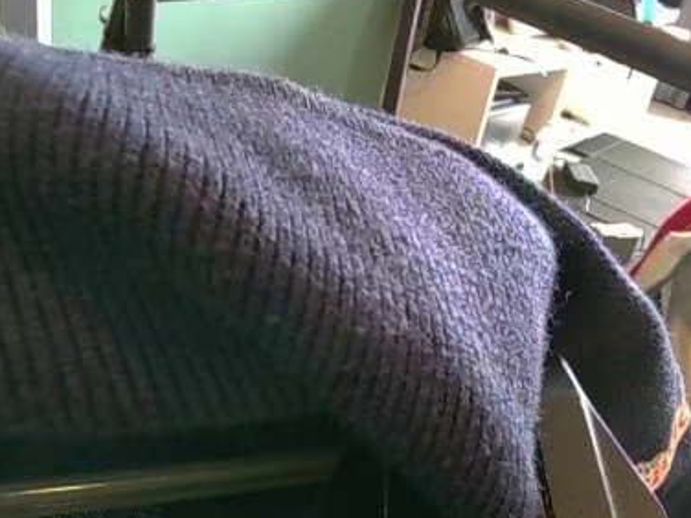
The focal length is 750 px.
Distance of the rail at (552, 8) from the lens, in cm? 37.8 cm
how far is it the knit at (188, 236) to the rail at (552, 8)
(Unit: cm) 36.3 cm
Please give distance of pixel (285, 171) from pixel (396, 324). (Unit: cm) 1.7 cm
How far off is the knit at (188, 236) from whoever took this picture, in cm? 6.1 cm
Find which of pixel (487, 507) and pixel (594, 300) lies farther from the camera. pixel (594, 300)
